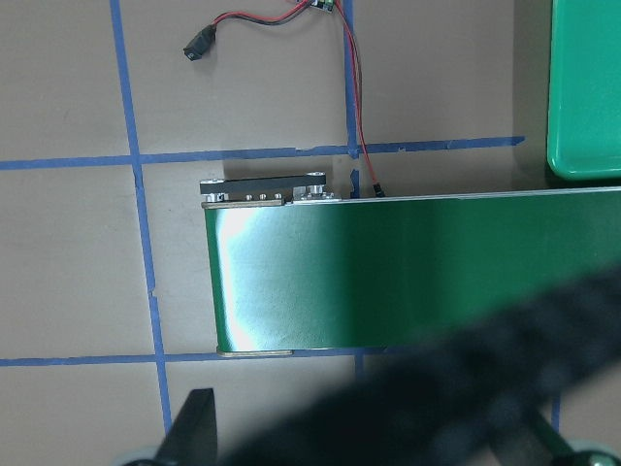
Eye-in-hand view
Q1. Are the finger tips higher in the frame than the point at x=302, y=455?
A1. Yes.

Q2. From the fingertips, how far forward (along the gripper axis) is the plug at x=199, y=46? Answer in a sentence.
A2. Measured along the approach axis, the fingertips are short of the plug at x=199, y=46 by 31.7 centimeters.

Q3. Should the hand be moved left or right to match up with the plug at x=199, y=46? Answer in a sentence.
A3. Relative to the end effector, the plug at x=199, y=46 falls on the left.

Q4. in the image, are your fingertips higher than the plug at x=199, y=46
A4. No.

